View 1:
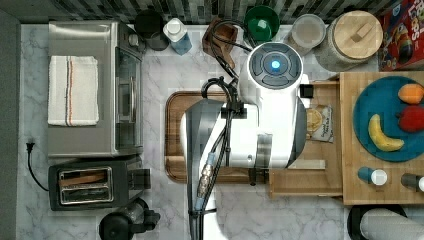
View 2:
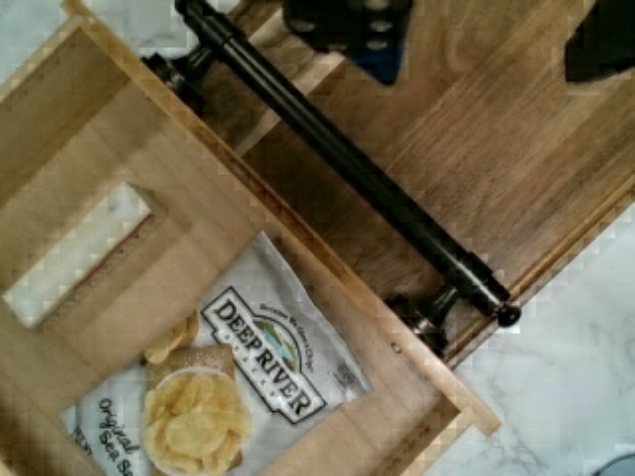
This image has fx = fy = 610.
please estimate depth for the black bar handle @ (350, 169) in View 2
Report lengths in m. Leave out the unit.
0.383
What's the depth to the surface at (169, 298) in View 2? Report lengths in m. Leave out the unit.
0.451
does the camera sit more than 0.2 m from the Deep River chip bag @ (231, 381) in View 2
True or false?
true
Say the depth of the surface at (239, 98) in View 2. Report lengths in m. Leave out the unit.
0.467
